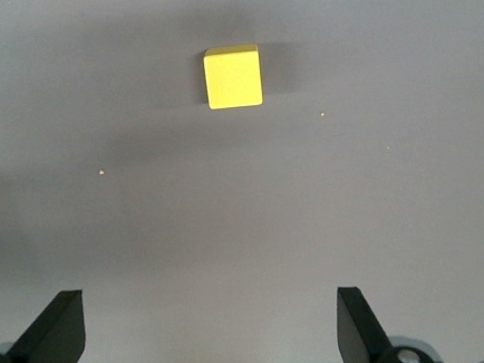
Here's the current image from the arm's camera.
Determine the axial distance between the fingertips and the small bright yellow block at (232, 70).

236 millimeters.

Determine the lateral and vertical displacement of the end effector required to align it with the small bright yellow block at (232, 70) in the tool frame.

7 millimeters to the right, 94 millimeters up.

